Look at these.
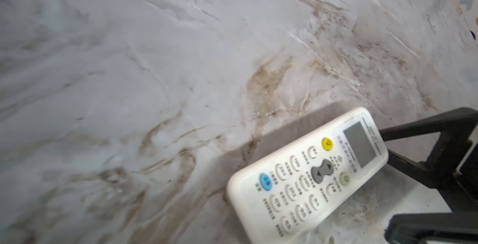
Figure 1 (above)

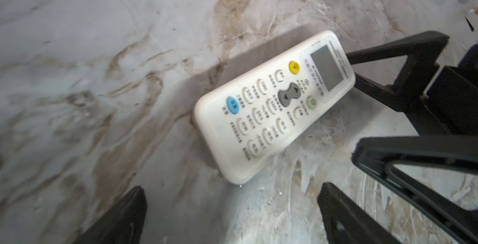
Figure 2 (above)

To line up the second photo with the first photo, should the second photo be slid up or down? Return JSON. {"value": "down"}
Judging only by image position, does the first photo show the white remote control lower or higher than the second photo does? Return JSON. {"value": "lower"}
